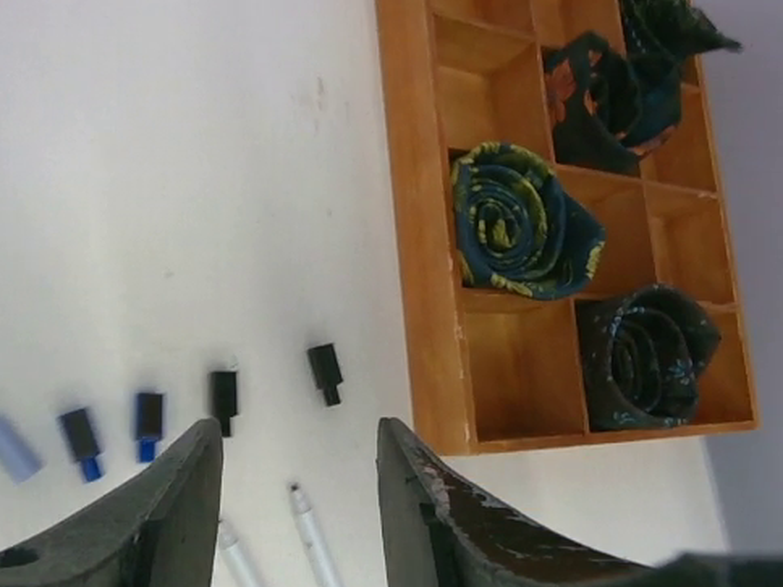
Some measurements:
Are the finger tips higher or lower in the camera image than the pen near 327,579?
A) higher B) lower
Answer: A
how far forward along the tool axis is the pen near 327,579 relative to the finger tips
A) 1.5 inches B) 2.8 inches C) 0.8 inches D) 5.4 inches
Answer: A
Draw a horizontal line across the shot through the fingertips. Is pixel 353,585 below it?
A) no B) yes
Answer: B
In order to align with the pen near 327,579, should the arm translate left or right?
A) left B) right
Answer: B
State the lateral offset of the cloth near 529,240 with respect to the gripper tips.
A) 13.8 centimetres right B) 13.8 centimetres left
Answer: A
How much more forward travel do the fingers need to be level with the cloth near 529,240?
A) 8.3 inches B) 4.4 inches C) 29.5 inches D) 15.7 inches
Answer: A
